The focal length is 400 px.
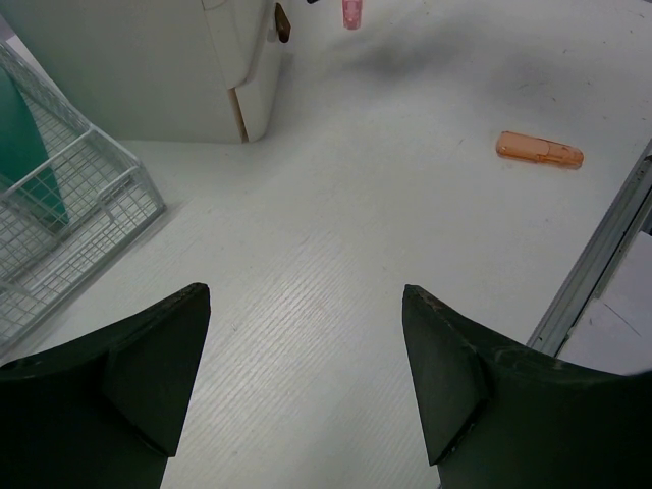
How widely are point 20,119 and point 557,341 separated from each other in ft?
1.85

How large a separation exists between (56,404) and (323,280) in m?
0.30

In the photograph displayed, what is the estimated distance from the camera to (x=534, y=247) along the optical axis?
37.4 cm

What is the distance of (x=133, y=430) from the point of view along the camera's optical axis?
0.295ft

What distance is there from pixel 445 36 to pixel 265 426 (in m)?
0.49

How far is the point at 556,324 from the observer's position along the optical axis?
1.123 ft

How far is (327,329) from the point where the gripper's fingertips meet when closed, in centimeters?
20.4

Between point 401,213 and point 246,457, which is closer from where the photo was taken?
point 246,457

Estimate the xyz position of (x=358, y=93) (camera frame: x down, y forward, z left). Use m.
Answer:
(-0.179, 0.459, -0.046)

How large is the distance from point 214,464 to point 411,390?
0.16 meters

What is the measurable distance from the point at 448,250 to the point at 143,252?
0.29 m

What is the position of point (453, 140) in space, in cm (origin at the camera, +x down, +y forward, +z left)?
(-11.6, 42.8, -14.6)

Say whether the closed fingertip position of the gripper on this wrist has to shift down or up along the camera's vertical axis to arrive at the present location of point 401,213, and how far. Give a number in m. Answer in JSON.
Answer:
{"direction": "up", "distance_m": 0.051}

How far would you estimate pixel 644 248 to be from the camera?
36.6 centimetres

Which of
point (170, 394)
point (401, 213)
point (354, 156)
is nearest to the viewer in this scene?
point (170, 394)

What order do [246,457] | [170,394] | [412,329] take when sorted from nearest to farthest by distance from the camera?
1. [170,394]
2. [412,329]
3. [246,457]

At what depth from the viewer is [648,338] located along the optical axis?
0.33 metres

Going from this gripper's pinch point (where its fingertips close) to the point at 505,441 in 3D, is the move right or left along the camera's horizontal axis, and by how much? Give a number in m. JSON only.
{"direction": "right", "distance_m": 0.037}

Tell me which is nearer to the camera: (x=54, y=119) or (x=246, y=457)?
(x=246, y=457)

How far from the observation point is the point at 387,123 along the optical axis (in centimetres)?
43.9

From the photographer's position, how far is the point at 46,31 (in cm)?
31.8

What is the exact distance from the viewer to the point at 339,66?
47.8 centimetres

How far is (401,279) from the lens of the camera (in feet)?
1.19

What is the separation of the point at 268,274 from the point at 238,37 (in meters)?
0.20

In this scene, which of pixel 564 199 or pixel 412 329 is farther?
pixel 564 199

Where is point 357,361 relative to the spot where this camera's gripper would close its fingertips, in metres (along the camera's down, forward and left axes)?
(0.077, 0.185, -0.038)

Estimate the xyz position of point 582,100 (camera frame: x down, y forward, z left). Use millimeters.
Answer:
(-168, 448, -299)
